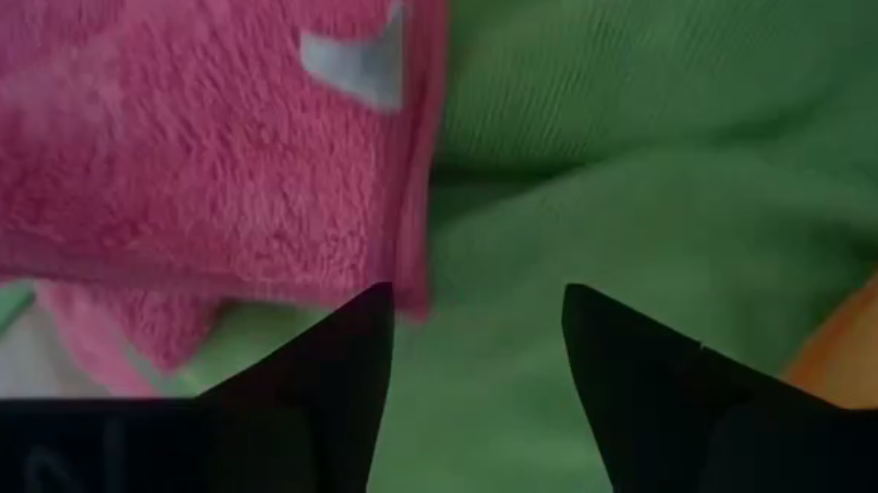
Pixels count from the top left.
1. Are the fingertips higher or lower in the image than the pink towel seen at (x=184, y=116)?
Lower
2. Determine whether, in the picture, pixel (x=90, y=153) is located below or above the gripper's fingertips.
Above
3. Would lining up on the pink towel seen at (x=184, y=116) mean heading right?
No
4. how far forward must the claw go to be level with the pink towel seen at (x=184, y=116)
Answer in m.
0.046m
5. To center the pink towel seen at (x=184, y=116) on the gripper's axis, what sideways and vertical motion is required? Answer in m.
0.085m left, 0.037m up
